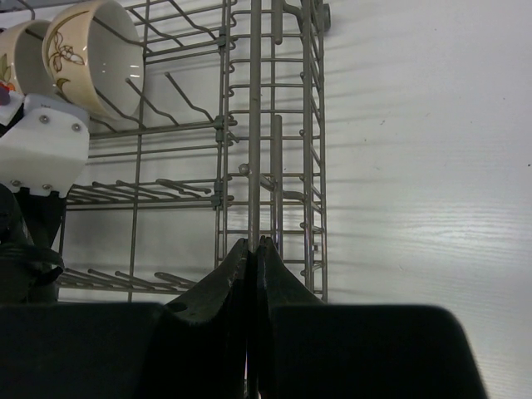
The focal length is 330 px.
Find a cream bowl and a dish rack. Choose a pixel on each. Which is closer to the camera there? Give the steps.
Cream bowl: at (89, 61), depth: about 29.6 cm
Dish rack: at (267, 120), depth: about 36.3 cm
Compare the depths: 29.6 < 36.3
Closer: cream bowl
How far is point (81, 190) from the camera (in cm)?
42.2
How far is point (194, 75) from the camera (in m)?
0.397
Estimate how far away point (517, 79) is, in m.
0.312
